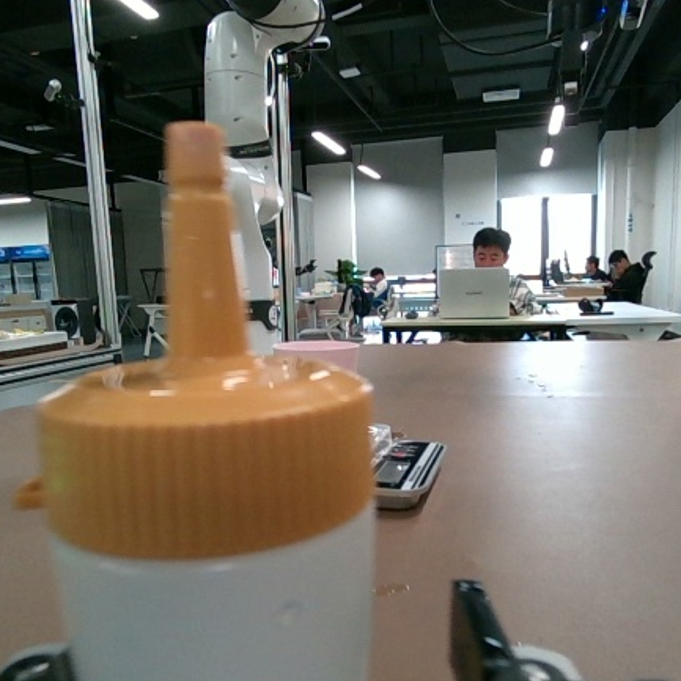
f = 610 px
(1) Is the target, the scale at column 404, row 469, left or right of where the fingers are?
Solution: right
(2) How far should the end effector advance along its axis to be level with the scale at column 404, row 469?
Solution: approximately 13.3 in
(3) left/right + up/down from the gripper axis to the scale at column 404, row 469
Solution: right: 2.4 in and down: 2.2 in
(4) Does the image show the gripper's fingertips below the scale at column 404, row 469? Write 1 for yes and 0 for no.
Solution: 1
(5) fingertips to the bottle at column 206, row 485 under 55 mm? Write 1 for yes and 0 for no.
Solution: 0
